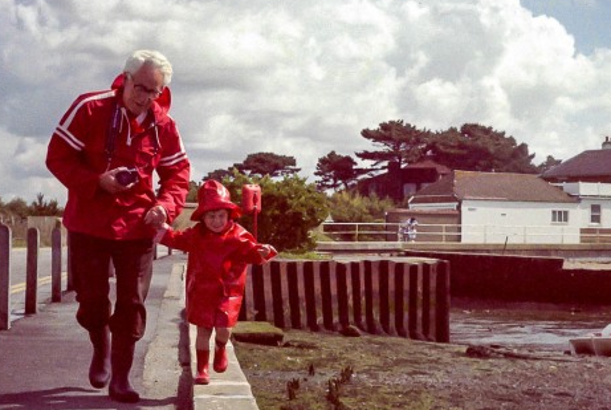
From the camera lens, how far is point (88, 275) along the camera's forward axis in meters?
5.89

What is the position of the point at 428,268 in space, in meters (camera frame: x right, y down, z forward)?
(2.39, 1.24, 18.93)

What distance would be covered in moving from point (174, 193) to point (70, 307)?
7124mm

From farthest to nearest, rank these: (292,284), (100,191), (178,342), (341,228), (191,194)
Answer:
(341,228) > (191,194) > (292,284) > (178,342) > (100,191)

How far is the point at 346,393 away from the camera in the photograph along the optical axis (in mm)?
7447

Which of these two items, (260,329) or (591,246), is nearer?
(260,329)

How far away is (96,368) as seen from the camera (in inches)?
245

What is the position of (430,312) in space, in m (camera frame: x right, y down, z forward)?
(2.40, 2.07, 18.80)

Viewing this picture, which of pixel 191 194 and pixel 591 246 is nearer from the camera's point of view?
pixel 191 194

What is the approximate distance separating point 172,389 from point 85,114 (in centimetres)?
202

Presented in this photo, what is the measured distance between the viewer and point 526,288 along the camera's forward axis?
41.4 metres

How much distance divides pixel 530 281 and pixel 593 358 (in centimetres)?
2568

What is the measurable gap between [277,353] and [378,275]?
7645 millimetres

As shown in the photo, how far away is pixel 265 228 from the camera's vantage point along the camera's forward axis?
1828 centimetres

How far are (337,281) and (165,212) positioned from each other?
10.2 m

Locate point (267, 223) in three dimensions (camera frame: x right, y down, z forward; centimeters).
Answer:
(-70, 34, 1819)

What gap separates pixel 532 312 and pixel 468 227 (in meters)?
26.8

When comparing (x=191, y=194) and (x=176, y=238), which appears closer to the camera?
(x=176, y=238)

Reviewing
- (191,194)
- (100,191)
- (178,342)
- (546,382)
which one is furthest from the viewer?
(191,194)

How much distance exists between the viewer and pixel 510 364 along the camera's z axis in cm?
1198

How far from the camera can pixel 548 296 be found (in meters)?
41.0

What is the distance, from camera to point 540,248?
54.3m

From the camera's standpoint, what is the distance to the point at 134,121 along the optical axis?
5.79 meters
